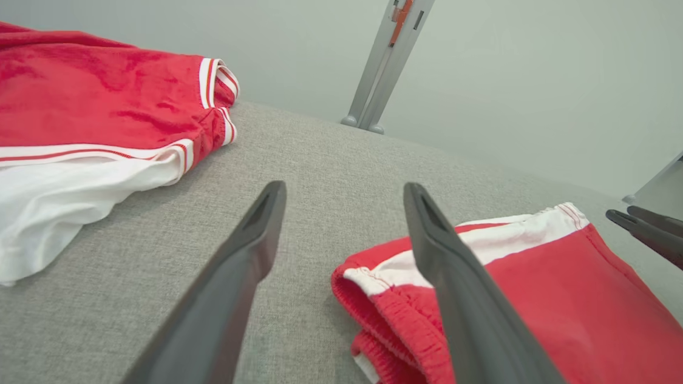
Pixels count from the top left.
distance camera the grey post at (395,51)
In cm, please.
61.0 centimetres.

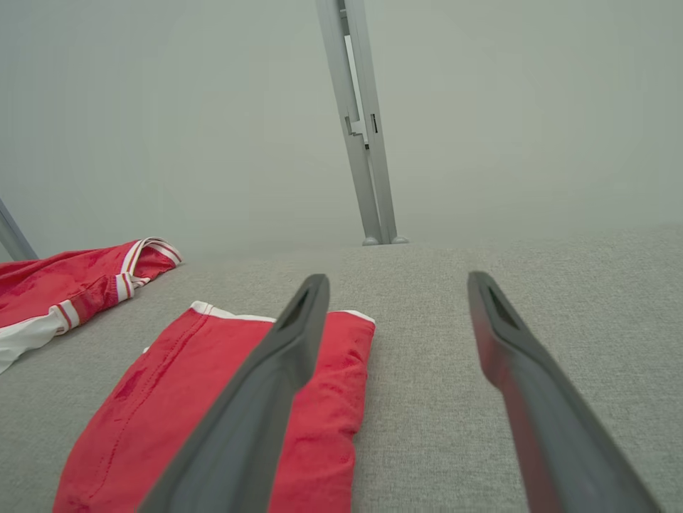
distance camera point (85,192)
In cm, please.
93.9 centimetres.

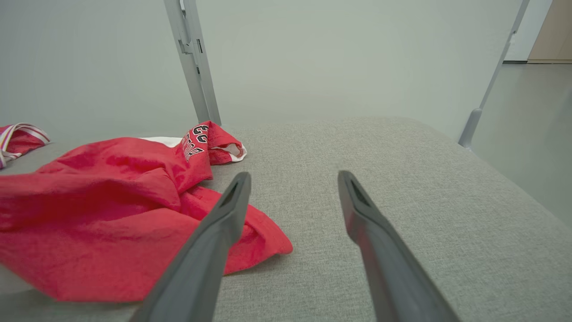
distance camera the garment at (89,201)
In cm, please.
17.5 centimetres.

